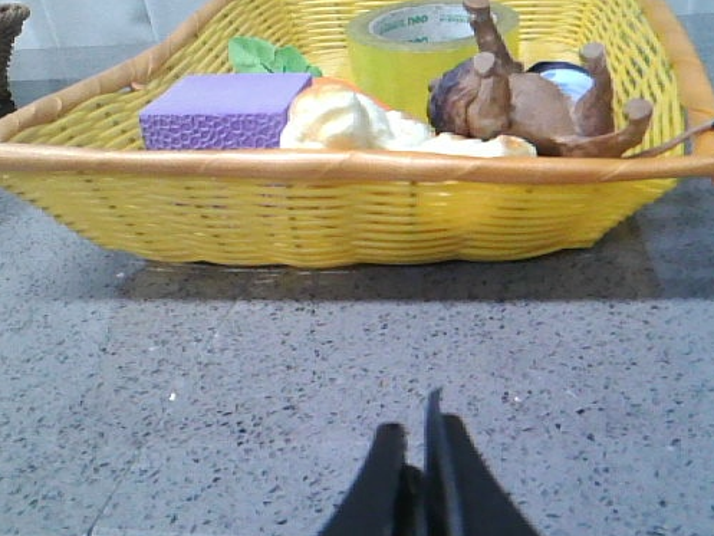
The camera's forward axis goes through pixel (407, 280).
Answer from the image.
Express the tape's location in a fingertip-centered frame whose axes match the camera (x right, y down, z forward). Units: centimeters. [0.3, -16.9, 30.2]
How is the purple sponge positioned relative to the gripper's fingertips? Answer with x, y, z in centimeters, where the camera axes are x right, y down, z forward. [-7.7, -10.0, 16.6]
What is the position of the brown toy animal relative to the gripper's fingertip point, as x, y, z in centimeters with camera axes x right, y down, z forward? [4.4, -10.5, 16.4]
In centimeters, how far is the green leaf from the fingertips along x, y and z, given camera axes x right, y down, z forward? Positive values mean it lies in that axis's positive direction from the fingertips. [-8.5, -16.1, 28.7]
